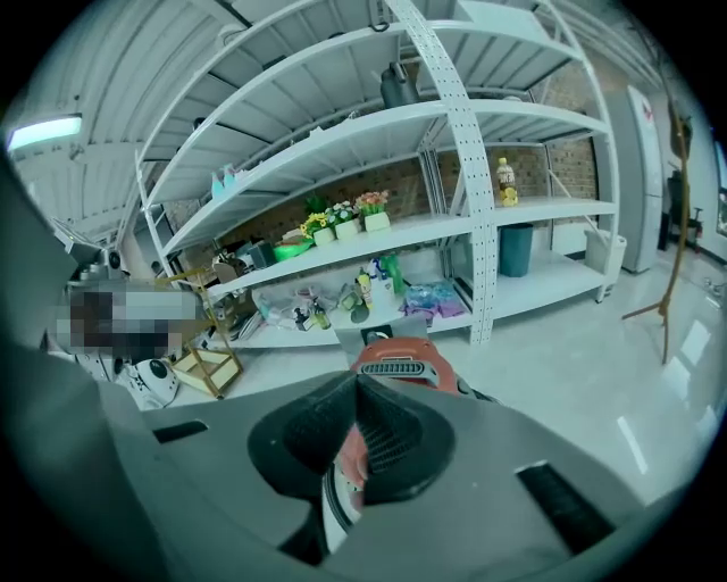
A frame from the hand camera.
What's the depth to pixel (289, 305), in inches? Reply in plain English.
Relative to the camera, pixel (289, 305) sits at a depth of 52.3in.
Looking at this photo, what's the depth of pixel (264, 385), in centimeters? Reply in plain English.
Pixel (264, 385) has a depth from the camera of 89.2cm.
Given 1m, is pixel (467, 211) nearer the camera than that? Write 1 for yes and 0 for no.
1
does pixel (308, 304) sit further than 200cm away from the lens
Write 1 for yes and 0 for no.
0
